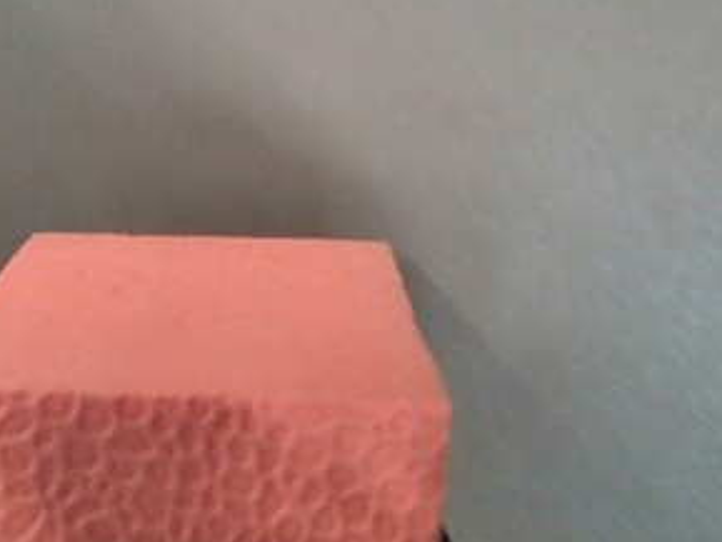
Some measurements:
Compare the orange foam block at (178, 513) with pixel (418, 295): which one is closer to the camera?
orange foam block at (178, 513)

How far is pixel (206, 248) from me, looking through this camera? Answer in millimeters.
154

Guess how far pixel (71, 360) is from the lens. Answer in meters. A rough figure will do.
0.11

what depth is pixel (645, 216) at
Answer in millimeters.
180

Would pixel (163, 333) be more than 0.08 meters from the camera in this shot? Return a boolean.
True

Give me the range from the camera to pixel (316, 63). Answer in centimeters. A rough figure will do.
17

